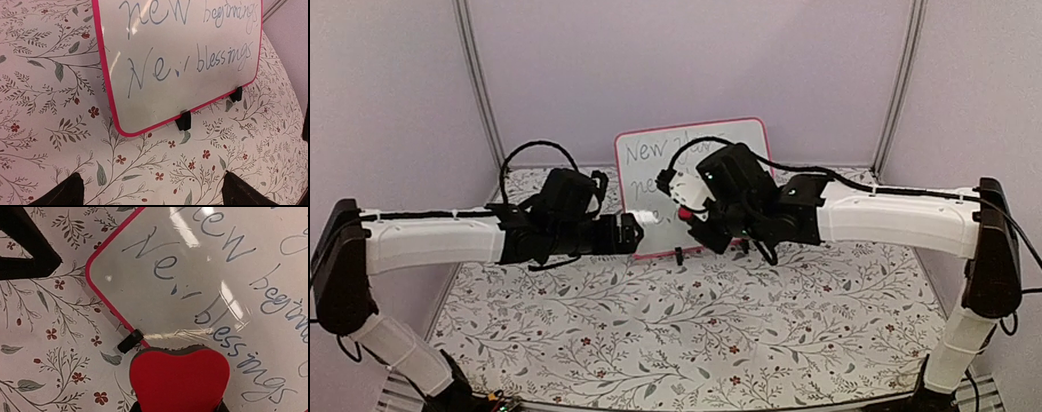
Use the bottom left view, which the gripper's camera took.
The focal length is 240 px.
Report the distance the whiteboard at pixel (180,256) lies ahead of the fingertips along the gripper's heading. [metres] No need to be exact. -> 0.18 metres in the pointing direction.
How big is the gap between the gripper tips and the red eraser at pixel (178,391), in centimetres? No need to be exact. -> That's about 2 centimetres.
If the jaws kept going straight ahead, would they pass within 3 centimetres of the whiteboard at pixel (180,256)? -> yes
